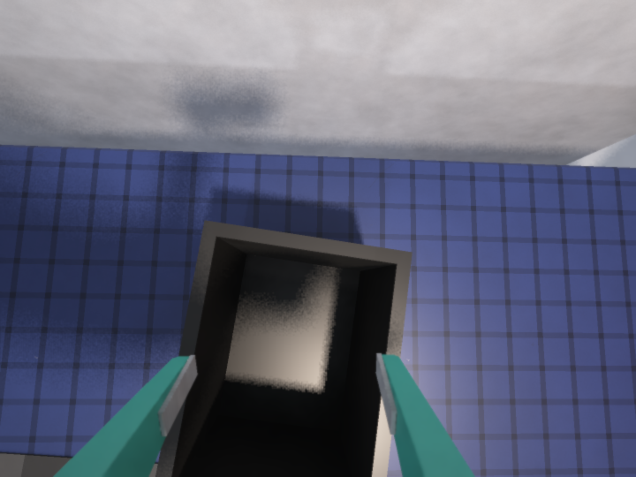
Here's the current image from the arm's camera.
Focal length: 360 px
Question: What's the distance from my viewpoint to pixel (x=132, y=196) in centimetres? Roughly is fine.
Answer: 21

Question: Say how much deeper the bin near (x=287, y=356) sits than pixel (x=355, y=440). Measure in centimetres. Roughly is fine.
Answer: 5

Question: In terms of depth, which comes first from the camera: pixel (x=614, y=258) or pixel (x=331, y=104)?
Answer: pixel (x=614, y=258)

Question: What depth does the camera see pixel (x=147, y=176) at in centimetres? Roughly is fine.
Answer: 21

Question: Which is at a greater distance from the camera, pixel (x=278, y=108) or pixel (x=427, y=221)?
Answer: pixel (x=278, y=108)

